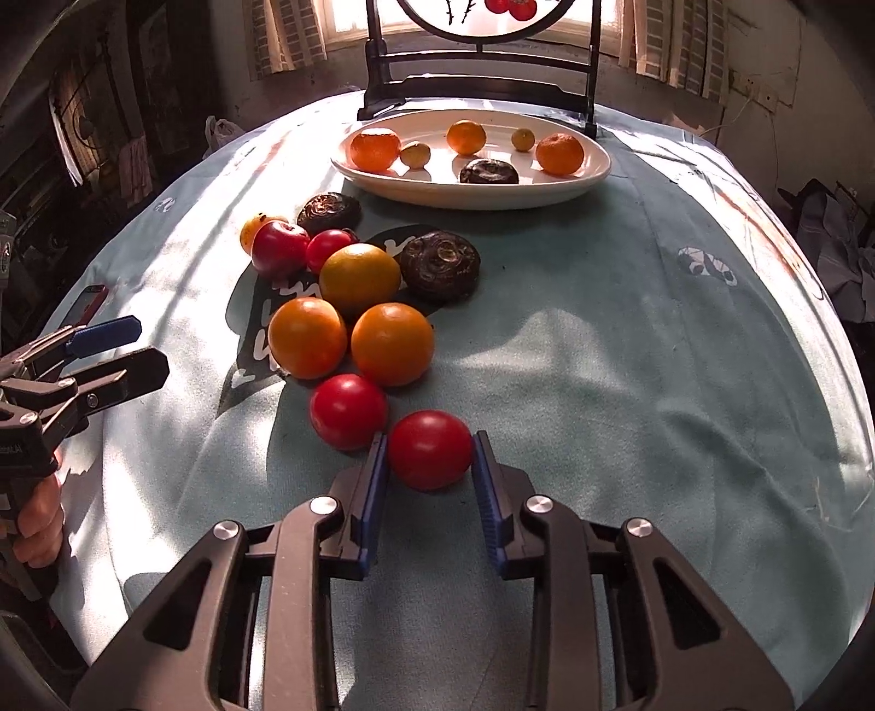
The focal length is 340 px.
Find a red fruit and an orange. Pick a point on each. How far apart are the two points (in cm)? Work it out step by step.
Red fruit: at (430, 445), depth: about 10.9 cm
Orange: at (393, 339), depth: about 13.4 cm
Difference in the image plane: about 3.9 cm
Depth difference = 13.4 - 10.9 = 2.5 cm
Straight-line distance = sqrt(difference in the image plane^2 + depth difference^2) = sqrt(3.9^2 + 2.5^2) = 4.6 cm
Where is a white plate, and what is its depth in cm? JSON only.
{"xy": [436, 186], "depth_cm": 18.9}
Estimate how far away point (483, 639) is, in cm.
8.4
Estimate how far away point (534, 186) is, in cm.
18.4
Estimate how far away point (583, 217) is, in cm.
22.1
